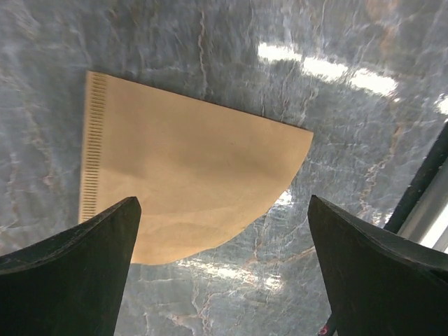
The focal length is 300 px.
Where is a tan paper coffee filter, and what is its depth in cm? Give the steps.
Position in the image: (180, 152)
Edge pixels: (82, 158), (267, 209)
Span in pixels = √((267 − 82)² + (209 − 158)²) = 192 px
True span ≈ 11.1 cm
Depth = focal length × true span / span in pixels = 300 × 11.1 / 192 = 17.3 cm
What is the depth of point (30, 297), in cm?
6.7
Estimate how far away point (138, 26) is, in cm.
14.2
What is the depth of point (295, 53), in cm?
14.8
